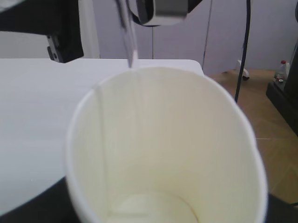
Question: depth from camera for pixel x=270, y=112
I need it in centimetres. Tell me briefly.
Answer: Relative to the camera, pixel x=270, y=112 sits at a depth of 184.0 centimetres.

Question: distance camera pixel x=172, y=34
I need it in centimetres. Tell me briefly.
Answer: From where the picture was taken, pixel x=172, y=34 is about 187.8 centimetres away.

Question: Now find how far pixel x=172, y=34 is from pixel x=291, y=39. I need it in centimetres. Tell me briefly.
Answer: Pixel x=291, y=39 and pixel x=172, y=34 are 123.5 centimetres apart.

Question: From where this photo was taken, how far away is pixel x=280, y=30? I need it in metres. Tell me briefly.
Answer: From where the picture was taken, pixel x=280, y=30 is about 2.174 metres away.

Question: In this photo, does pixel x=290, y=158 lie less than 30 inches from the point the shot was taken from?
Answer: no

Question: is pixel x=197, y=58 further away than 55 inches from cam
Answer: yes

